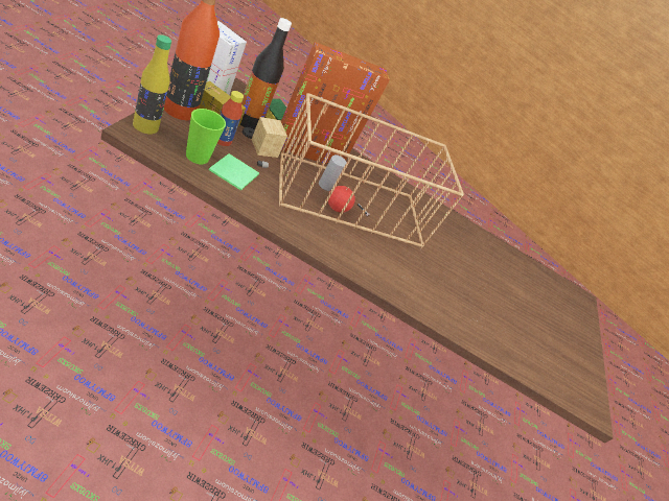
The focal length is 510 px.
Question: What's the camera depth reading for the block seen at (269, 137)? Answer in a sentence.
Answer: From where the picture was taken, the block seen at (269, 137) is about 1.32 m away.

Question: What's the camera depth reading for the spot at (146, 70)? Answer in a sentence.
Answer: From where the picture was taken, the spot at (146, 70) is about 1.13 m away.

Question: What's the camera depth reading for the box seen at (337, 88)? Answer in a sentence.
Answer: From where the picture was taken, the box seen at (337, 88) is about 1.29 m away.

Question: What's the camera depth reading for the bottle seen at (153, 89)? Answer in a sentence.
Answer: From where the picture was taken, the bottle seen at (153, 89) is about 1.14 m away.

Question: What's the camera depth reading for the cup seen at (204, 136)? Answer in a sentence.
Answer: From where the picture was taken, the cup seen at (204, 136) is about 1.16 m away.

Question: What's the camera depth reading for the spot at (337, 321)? Answer in a sentence.
Answer: From where the picture was taken, the spot at (337, 321) is about 2.19 m away.

Question: How far into the scene is the spot at (383, 82), counting from the camera? Answer in a sentence.
Answer: The spot at (383, 82) is at a depth of 1.30 m.

